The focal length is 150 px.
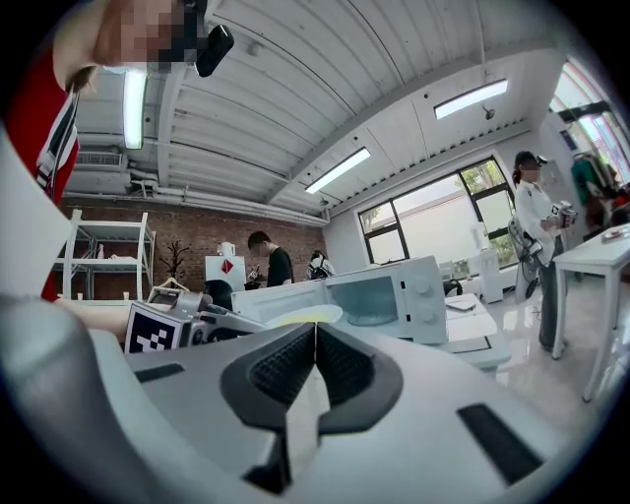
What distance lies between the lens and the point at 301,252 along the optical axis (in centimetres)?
343.0

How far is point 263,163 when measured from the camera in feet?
6.399

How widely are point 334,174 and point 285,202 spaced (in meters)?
1.463

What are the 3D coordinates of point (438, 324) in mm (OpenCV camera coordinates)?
(300, 183, 280)

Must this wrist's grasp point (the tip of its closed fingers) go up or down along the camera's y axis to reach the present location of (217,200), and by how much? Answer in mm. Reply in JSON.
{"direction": "up", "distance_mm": 815}

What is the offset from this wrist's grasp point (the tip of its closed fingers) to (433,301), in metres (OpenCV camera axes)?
(0.290, 0.072, 0.186)

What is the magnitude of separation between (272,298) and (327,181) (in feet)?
6.769

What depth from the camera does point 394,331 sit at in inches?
15.00

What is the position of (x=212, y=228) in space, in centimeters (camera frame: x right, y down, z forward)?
(-168.1, -33.8, 211.5)

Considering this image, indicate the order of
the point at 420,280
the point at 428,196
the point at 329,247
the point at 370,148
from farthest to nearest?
the point at 329,247 → the point at 428,196 → the point at 370,148 → the point at 420,280

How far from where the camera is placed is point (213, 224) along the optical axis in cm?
214.3

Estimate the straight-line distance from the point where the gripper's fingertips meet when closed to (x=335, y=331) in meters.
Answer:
0.027

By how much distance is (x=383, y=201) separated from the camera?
313.2cm

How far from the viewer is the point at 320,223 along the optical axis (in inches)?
152.33

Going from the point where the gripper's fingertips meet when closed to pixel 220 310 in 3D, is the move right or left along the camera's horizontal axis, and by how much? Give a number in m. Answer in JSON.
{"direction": "left", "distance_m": 0.114}

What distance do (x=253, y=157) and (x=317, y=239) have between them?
2589 millimetres

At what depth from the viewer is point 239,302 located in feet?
1.195

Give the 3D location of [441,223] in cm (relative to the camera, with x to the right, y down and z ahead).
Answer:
(241.2, -49.6, 233.8)

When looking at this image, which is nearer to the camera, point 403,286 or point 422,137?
point 403,286

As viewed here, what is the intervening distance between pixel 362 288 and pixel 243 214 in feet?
8.683

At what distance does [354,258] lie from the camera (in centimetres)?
346.2

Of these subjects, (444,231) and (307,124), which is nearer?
(307,124)

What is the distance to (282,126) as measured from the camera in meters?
1.425

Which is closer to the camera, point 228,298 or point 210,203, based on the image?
point 228,298

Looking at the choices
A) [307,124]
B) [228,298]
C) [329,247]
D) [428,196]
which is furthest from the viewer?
[329,247]

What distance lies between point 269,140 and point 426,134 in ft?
7.614

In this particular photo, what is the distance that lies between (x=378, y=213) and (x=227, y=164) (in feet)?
10.124
